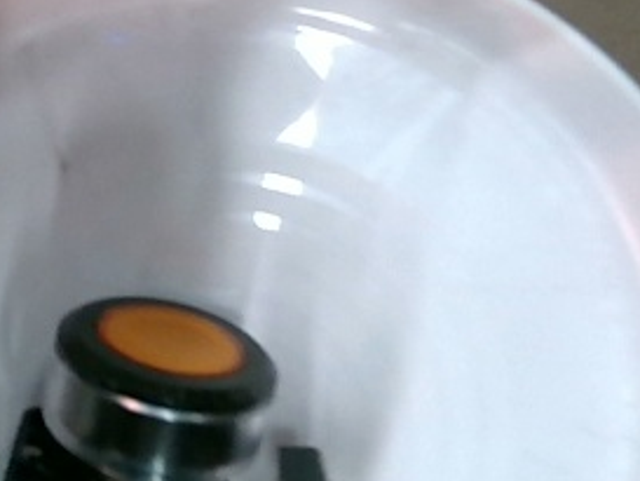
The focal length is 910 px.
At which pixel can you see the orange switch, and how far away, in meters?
[153,388], 0.124 meters

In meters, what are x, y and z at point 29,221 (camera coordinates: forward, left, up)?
(0.138, 0.045, 0.003)

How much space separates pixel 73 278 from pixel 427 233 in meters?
0.06

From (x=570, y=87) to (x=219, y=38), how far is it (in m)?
0.05

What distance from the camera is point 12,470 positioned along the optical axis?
0.436 ft

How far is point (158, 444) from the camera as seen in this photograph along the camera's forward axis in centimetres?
12.4

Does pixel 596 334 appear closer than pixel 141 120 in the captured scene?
No

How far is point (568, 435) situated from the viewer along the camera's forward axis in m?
0.17

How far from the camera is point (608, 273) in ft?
0.51

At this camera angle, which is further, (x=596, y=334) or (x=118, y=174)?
(x=596, y=334)

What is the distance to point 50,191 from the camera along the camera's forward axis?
13.7 cm

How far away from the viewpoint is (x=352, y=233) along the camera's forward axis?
14.8 cm

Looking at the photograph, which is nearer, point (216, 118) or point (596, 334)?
point (216, 118)

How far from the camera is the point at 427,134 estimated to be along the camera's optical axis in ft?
0.47

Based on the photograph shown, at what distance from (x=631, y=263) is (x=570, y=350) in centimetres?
1.8

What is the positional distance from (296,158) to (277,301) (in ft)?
0.08

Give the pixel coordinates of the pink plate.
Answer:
(500,256)

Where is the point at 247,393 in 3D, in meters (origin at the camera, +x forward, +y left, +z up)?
(0.130, 0.011, -0.021)

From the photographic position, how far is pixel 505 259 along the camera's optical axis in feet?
0.50
